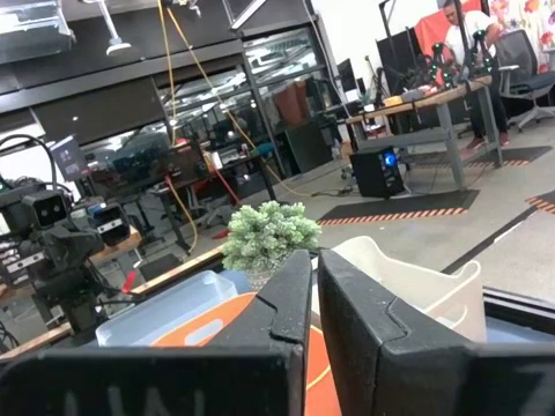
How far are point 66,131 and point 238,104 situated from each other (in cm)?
206.1

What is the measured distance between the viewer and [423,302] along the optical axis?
1.322ft

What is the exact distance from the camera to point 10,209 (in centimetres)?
55.4

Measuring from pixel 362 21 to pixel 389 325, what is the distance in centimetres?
541.0

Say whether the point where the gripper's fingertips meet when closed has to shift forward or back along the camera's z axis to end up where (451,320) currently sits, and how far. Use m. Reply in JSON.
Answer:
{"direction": "forward", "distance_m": 0.189}

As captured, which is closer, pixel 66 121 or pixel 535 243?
pixel 535 243

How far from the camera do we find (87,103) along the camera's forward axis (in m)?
4.26

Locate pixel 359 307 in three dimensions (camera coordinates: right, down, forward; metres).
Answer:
(0.015, 0.019, 0.070)

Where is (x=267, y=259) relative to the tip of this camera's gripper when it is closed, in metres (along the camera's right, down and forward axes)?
(-0.026, 0.055, 0.430)

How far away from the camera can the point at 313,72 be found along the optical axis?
5.43 meters

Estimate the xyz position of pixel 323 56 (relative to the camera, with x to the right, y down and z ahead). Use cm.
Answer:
(66.0, -218.9, 539.2)

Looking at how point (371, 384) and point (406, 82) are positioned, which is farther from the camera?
point (406, 82)

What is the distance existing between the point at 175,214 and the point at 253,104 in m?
1.79

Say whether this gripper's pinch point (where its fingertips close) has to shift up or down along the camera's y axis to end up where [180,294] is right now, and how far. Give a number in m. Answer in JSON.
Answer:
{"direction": "down", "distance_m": 0.135}

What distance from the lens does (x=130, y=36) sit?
4.38 metres

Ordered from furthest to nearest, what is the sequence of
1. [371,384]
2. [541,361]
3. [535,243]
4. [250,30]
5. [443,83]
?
[250,30]
[443,83]
[535,243]
[371,384]
[541,361]

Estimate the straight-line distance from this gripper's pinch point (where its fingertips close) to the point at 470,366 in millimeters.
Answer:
74

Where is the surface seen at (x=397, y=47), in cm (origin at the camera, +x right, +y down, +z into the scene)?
(137.4, -183.7, 427.0)

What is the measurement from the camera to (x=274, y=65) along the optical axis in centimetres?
518.2

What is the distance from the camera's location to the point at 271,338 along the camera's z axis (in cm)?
6.0

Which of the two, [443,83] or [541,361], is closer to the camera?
[541,361]

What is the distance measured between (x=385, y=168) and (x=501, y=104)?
188.4cm

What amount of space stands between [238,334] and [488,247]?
2579 millimetres

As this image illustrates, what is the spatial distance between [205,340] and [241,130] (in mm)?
4726

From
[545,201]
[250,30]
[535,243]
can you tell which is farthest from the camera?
[250,30]

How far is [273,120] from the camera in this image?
5.21 metres

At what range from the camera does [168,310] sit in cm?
62.3
